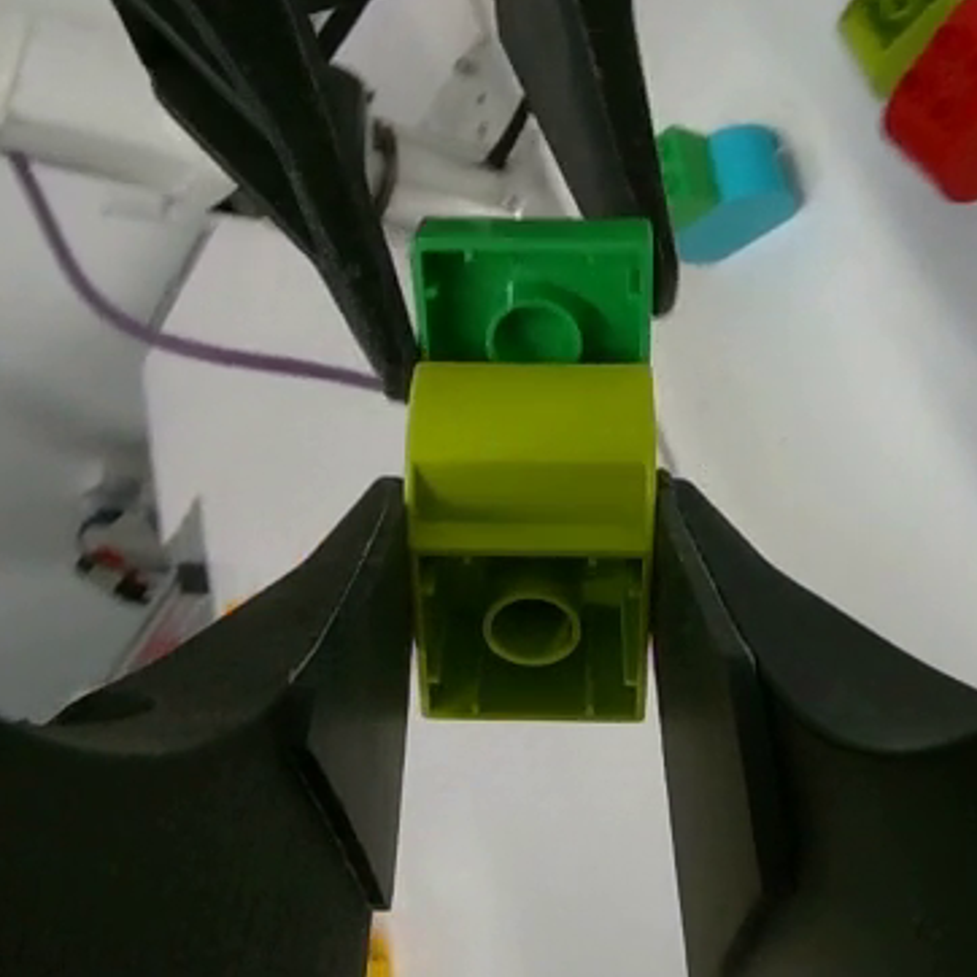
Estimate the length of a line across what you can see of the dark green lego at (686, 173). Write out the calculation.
Physical size ≈ 3.6 cm
Edges: (678, 129), (696, 219)
Apparent size = √((696 − 678)² + (219 − 129)²) = 92 px
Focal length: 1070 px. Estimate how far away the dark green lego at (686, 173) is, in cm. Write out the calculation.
Depth = focal length × physical size ÷ apparent size = 1070 × 3.6 ÷ 92 = 41.9 cm
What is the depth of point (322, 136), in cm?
13.7
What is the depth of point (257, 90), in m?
0.13
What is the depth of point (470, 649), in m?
0.14
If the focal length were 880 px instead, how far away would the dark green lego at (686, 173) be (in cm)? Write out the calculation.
Depth = focal length × physical size ÷ apparent size = 880 × 3.6 ÷ 92 = 34.4 cm
